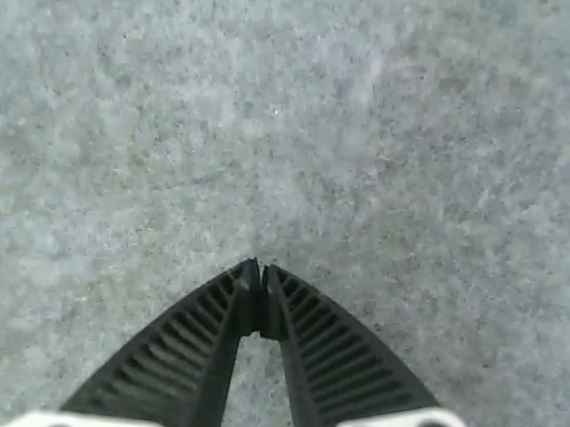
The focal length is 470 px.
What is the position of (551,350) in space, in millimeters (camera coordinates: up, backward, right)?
(-42, -144, 82)

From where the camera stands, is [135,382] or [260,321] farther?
[260,321]

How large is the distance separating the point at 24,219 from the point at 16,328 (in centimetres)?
3.2

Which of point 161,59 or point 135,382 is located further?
point 161,59

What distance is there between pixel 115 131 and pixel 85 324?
5.9cm

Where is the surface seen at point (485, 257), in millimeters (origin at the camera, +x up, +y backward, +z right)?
(-14, -145, 63)

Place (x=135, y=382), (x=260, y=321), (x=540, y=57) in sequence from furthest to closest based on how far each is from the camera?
(x=540, y=57)
(x=260, y=321)
(x=135, y=382)

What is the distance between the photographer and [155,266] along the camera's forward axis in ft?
0.47

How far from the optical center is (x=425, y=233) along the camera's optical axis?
145 mm

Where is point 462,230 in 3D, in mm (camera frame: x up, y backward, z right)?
(-5, -145, 56)

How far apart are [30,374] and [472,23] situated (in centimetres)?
17.4

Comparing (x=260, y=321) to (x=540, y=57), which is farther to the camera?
(x=540, y=57)

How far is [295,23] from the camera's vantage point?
0.15 m

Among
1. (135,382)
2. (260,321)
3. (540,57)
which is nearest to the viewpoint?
(135,382)

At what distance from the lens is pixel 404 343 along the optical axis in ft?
0.47

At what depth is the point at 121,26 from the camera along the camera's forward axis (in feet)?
0.49

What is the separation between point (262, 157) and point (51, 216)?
6.5cm

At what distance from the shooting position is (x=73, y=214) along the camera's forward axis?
5.60 inches

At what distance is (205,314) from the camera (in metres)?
0.11

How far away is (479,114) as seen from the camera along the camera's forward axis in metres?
0.15

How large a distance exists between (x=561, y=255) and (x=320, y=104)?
0.09 meters

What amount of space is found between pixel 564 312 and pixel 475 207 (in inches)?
1.67

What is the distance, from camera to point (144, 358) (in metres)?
0.10
